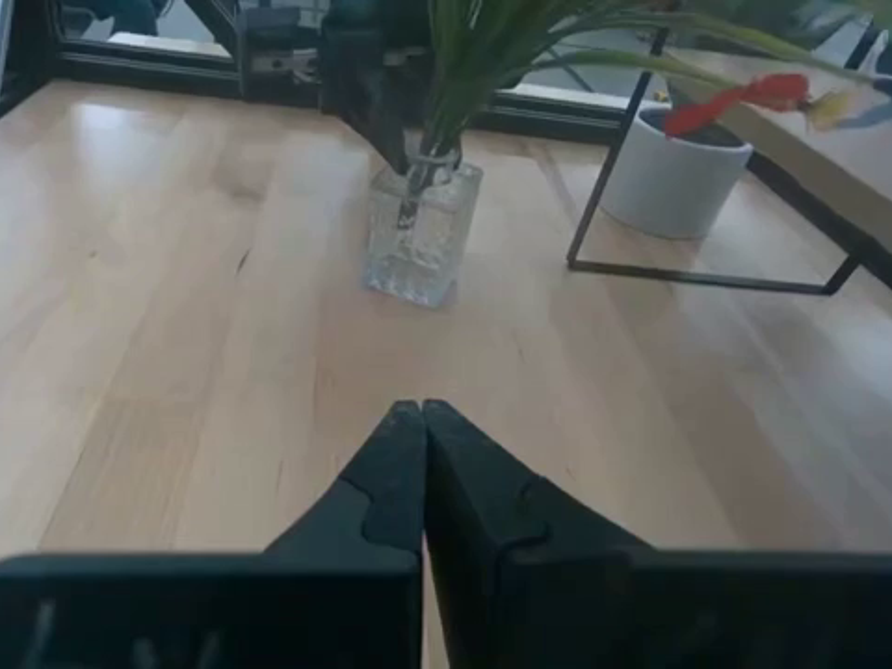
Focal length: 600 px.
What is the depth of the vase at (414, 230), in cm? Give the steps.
Physical size ≈ 8.2 cm
Opposite edges: (398, 295), (432, 158)
Size in pixels = √((432 − 398)² + (295 − 158)²) = 141 px
Depth = focal length × physical size / size in pixels = 600 × 8.2 / 141 = 34.9 cm
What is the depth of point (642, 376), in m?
0.332
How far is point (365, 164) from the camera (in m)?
0.497
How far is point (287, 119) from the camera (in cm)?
55.3
